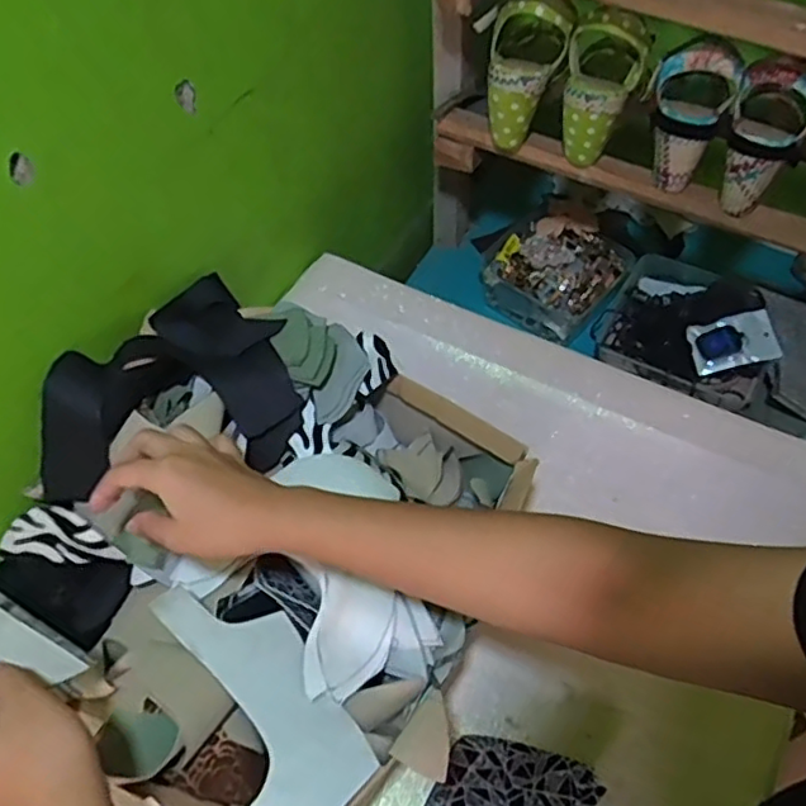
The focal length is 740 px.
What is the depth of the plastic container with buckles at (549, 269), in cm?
98.9
